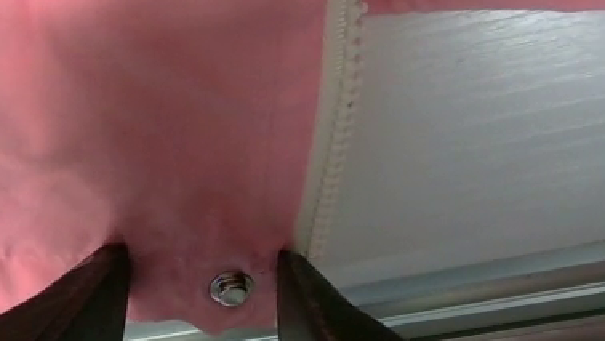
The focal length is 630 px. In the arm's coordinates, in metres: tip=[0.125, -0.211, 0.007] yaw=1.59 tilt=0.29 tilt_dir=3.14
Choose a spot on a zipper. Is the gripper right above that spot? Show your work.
Zipper: pixel (348, 45)
Going straight down, the gripper lands at: (198, 263)
Error right in the picture ≈ 0.028 m
Error up in the picture ≈ 0.056 m
Picture right, in the arm's axes = (cos(yaw), sin(yaw)) = (cos(1.59), sin(1.59)) = (-0.019, 1.000)
Picture up, in the arm's axes = (-sin(yaw), cos(yaw)) = (-1.000, -0.019)
Move = error right × picture right + error up × picture up = 0.028 × (-0.019, 1.000) + 0.056 × (-1.000, -0.019) = (-0.057, 0.027) m
New position = tip + move = (0.125, -0.211) + (-0.057, 0.027) = (0.068, -0.184) m
Length of the move = √((-0.057)² + 0.027²) = 0.063 m
Lined up (within 0.02 m)? 0.063 ≥ 0.02, so no
